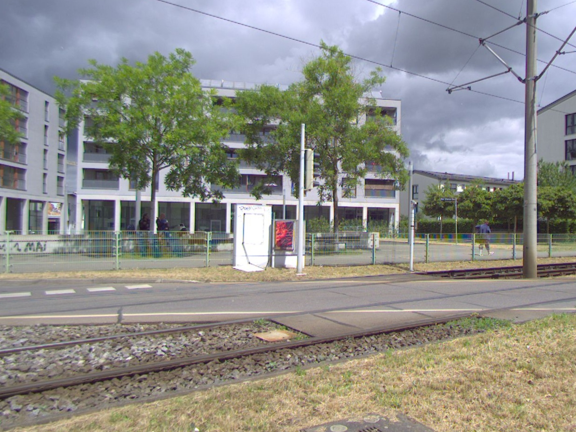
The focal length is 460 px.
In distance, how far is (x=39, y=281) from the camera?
1009 centimetres

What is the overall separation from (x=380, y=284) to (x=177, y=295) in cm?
423

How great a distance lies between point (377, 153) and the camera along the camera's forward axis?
857 inches

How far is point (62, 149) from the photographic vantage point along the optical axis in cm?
6200

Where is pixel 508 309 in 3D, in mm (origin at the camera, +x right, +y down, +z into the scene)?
(3495, 1434, 7000)

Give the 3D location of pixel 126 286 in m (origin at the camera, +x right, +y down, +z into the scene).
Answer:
(-3.28, 1.39, 9.67)

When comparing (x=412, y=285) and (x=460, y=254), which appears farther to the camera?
(x=460, y=254)

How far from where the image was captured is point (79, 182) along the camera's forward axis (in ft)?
168

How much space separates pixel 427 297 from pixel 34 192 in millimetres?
57345

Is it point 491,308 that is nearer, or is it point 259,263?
point 491,308

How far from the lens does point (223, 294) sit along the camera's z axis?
27.6ft

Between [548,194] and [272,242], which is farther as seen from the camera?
[548,194]

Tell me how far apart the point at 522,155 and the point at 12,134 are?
17224 mm

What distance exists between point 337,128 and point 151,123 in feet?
23.3

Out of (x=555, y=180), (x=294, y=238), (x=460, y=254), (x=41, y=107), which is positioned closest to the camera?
(x=294, y=238)

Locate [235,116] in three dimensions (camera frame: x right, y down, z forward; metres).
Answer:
(-2.00, -3.75, 18.07)

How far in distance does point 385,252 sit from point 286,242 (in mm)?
6534

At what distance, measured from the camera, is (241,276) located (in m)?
11.4

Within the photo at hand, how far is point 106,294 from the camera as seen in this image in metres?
8.53

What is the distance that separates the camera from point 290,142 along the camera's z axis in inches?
700

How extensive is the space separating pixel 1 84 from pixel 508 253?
2145cm

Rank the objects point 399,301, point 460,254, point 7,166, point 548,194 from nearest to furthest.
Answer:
point 399,301 → point 460,254 → point 548,194 → point 7,166

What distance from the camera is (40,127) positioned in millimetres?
56785
